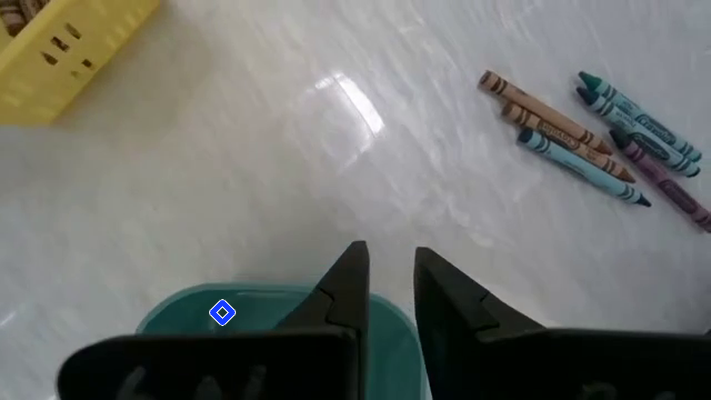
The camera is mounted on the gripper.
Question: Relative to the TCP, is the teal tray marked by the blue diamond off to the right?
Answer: No.

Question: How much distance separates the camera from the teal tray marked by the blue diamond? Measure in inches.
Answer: 7.0 inches.

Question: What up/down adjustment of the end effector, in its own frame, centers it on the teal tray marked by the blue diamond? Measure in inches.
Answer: Down: 2.2 inches.

